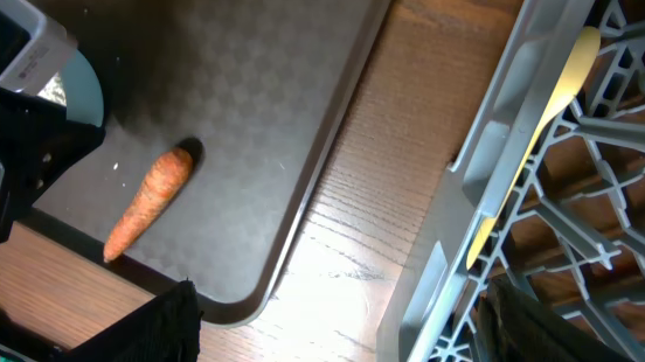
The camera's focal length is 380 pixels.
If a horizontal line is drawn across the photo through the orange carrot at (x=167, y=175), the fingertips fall below it.
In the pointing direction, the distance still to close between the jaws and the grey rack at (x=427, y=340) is 6.0 centimeters.
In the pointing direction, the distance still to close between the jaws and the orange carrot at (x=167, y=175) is 17.9 centimeters.
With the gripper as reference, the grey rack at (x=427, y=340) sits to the right.
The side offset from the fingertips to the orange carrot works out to 12.3 centimeters left.
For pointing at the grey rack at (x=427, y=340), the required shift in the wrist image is down.
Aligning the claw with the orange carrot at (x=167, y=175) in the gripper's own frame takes 12.3 centimeters left and 4.5 centimeters down.
